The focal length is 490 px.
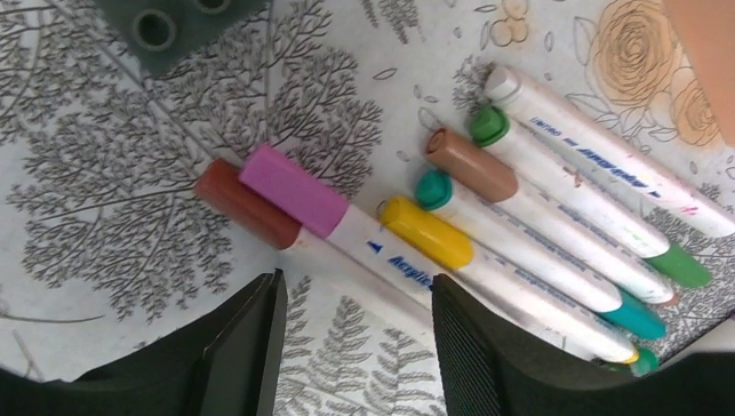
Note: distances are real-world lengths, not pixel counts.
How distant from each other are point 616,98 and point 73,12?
6.68 inches

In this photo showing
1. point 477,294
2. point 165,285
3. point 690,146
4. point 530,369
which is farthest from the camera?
point 690,146

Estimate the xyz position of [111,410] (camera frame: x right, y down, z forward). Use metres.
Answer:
(-0.025, 0.020, 0.047)

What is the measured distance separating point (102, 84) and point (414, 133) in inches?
3.47

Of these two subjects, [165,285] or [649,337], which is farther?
[649,337]

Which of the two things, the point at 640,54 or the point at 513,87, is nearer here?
the point at 513,87

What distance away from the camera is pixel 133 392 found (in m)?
0.052

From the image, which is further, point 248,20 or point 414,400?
point 414,400

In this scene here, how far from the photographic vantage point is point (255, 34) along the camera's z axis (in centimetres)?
13.4

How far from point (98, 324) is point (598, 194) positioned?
16.2 centimetres

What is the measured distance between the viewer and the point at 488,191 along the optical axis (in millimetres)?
156

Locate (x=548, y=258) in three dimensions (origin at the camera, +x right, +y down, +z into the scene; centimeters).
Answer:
(6.2, 1.7, 16.8)

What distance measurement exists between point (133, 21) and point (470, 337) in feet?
0.339

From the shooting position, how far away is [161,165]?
13.4cm

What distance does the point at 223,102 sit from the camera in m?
0.135

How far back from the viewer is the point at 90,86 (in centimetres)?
12.5

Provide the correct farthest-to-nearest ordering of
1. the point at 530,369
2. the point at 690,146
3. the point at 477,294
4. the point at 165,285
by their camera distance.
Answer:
the point at 690,146
the point at 477,294
the point at 165,285
the point at 530,369

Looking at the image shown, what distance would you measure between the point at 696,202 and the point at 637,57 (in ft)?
0.189

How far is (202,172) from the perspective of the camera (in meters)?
0.138

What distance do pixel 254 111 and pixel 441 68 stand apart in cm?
5.9

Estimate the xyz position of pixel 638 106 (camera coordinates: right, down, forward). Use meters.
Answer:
(0.098, -0.036, 0.178)

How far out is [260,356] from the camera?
0.361ft

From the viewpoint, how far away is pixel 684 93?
0.182 m
